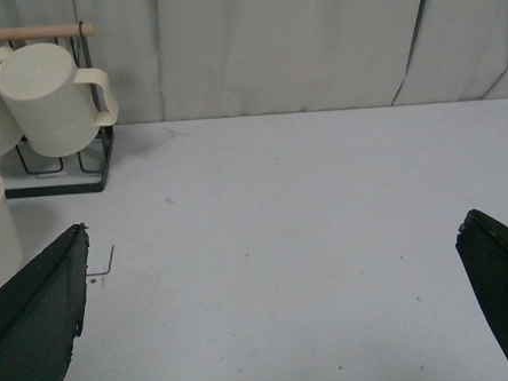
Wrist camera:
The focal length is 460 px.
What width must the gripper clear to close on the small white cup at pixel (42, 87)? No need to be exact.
4in
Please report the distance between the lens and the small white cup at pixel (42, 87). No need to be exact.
17in
